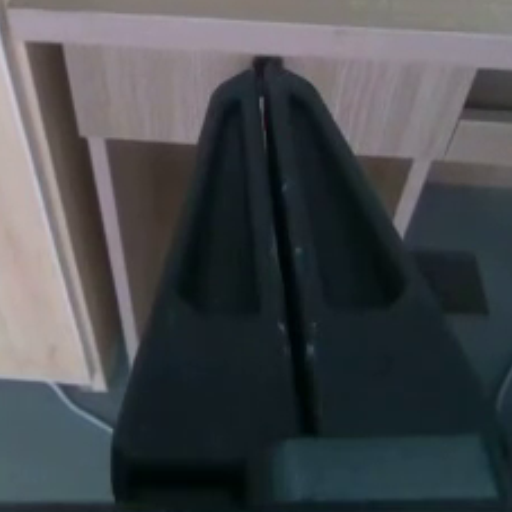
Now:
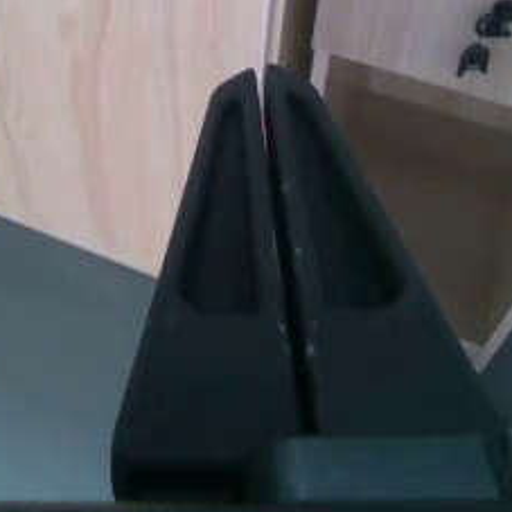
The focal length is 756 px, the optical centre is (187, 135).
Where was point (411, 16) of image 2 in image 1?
[173, 88]
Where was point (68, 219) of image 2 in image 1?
out of view
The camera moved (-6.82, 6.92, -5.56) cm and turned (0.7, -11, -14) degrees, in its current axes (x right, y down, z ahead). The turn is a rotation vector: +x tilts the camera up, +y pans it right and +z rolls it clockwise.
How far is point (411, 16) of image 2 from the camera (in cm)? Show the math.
Same point in image 1: (173, 88)
Lens distortion: small
With the camera's turn undone = (173, 88) rotated by (-0.7, 11, 14) degrees = (329, 112)
Parallax in y = 112 - 16 = 96 px
Pixels from centre = 112 - 135 = -23 px
Depth = (focal length × move down - pixels from centre × move ahead) / parallax = (756 × 6.92 - (-23) × (-5.56)) / 96 = (5231.52 - 127.88) / 96 = 5103.64 / 96 = 53.2 cm
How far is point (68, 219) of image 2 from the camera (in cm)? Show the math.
Same point in image 1: out of view, so can't triangulate
Estimated depth ≈ 87.2 cm
